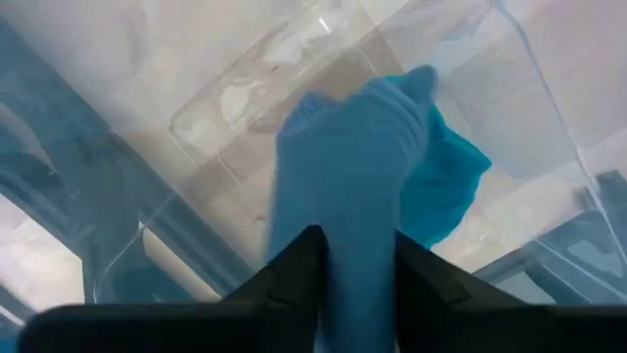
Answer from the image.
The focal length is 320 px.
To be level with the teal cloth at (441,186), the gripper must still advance 0.082 metres.
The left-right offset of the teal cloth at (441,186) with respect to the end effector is 0.065 metres to the right.
